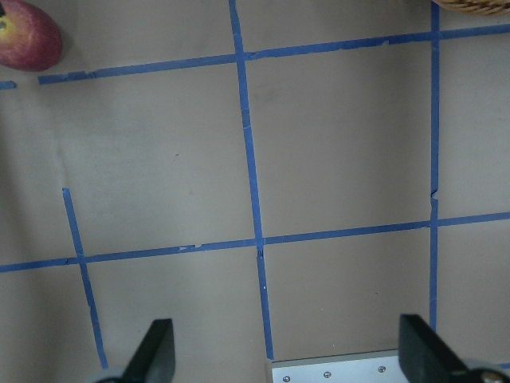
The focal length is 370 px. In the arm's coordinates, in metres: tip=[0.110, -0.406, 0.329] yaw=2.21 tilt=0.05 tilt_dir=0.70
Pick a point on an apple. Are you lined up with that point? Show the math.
Apple: pixel (30, 39)
Spot straight below the gripper: (265, 194)
Gap right in the image ≈ -0.248 m
Gap up in the image ≈ 0.186 m
Image right, in the arm's axes = (cos(yaw), sin(yaw)) = (cos(2.21), sin(2.21)) = (-0.597, 0.803)
Image up, in the arm's axes = (-sin(yaw), cos(yaw)) = (-0.803, -0.597)
Move = gap right × image right + gap up × image up = -0.248 × (-0.597, 0.803) + 0.186 × (-0.803, -0.597) = (-0.001, -0.310) m
Target = tip + move = (0.110, -0.406) + (-0.001, -0.310) = (0.109, -0.716) m
Length of the move = √((-0.001)² + (-0.310)²) = 0.310 m
Lined up (within 0.02 m)? 0.310 ≥ 0.02, so no
